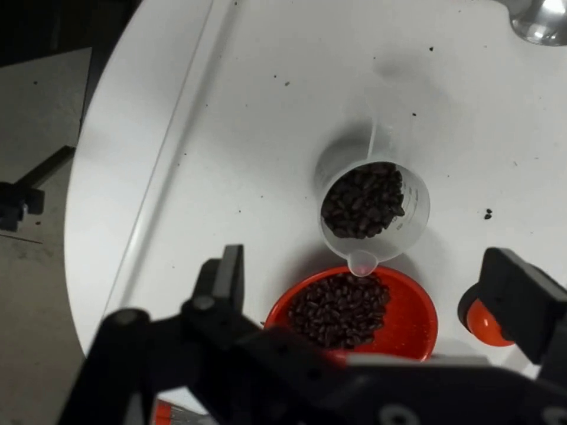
**Compared with the spot at 453,351, is the spot at 430,365 closer to the camera?**
yep

**Compared with the spot at 479,251, is the spot at 439,379 closer to the camera?**
yep

**What's the distance to the spot at 208,62 from the camera position (cm)? Number only.**
34.8

